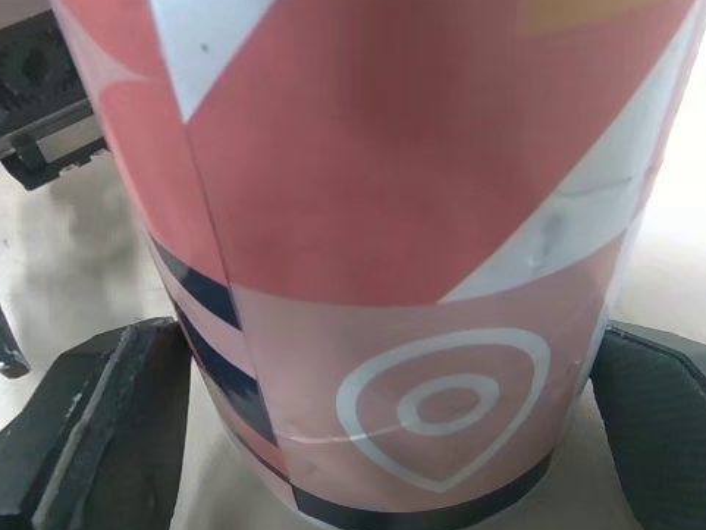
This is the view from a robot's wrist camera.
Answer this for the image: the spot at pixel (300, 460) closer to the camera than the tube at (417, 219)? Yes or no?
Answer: No.
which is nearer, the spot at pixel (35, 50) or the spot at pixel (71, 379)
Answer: The spot at pixel (71, 379).
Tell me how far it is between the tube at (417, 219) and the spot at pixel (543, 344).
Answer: About 0.024 m.
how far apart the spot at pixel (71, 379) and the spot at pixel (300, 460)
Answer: About 0.030 m.
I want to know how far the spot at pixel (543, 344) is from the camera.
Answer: About 0.066 m.
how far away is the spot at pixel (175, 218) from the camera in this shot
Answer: About 0.057 m.
